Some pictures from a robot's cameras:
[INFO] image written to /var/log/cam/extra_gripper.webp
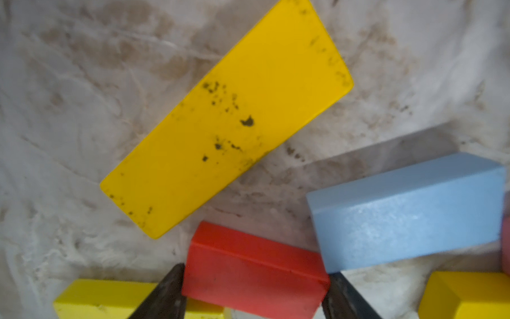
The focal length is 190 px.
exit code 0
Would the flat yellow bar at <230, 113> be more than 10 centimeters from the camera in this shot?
no
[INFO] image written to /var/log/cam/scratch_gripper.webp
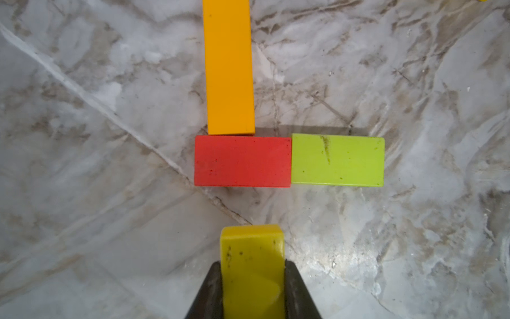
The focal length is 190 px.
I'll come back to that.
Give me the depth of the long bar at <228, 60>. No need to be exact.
12 centimeters
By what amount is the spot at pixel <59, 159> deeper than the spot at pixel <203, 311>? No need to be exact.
6 centimeters
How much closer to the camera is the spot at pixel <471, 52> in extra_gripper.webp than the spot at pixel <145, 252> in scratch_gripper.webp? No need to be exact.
6 centimeters
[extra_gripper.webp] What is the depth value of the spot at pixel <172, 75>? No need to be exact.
7 centimeters
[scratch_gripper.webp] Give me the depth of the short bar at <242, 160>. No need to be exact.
12 centimeters
